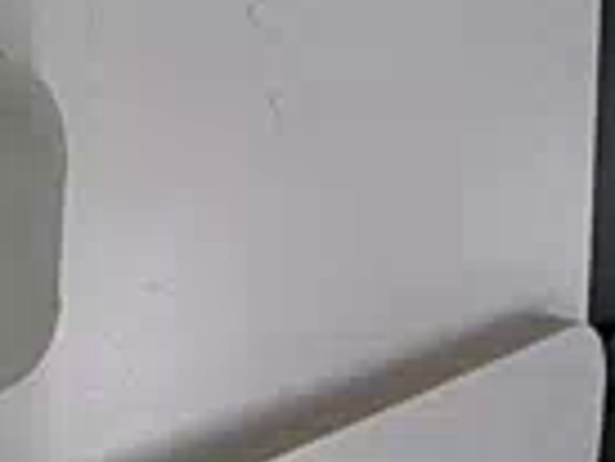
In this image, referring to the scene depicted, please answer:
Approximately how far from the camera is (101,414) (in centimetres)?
28.0

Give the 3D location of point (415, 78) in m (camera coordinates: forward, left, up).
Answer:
(0.374, -0.038, 0.057)

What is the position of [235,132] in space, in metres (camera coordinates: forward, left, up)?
(0.308, 0.023, 0.031)

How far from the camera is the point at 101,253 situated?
27.3 cm

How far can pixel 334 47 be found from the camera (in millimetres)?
339

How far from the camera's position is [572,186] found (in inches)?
18.61

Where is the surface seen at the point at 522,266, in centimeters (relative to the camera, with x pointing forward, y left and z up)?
(44.6, -9.1, -1.5)

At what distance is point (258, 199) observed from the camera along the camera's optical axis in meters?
0.318

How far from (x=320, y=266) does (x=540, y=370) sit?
0.438ft

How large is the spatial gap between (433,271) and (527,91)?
0.312ft

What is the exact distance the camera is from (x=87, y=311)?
0.272m

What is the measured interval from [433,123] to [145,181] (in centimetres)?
14.2

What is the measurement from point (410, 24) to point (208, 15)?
10.1 centimetres

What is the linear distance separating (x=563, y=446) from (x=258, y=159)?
224mm

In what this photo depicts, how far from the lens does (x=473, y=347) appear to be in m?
0.424

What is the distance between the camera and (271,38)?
31.5 centimetres

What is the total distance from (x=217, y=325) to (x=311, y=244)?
0.160ft

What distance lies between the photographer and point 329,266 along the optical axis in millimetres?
349
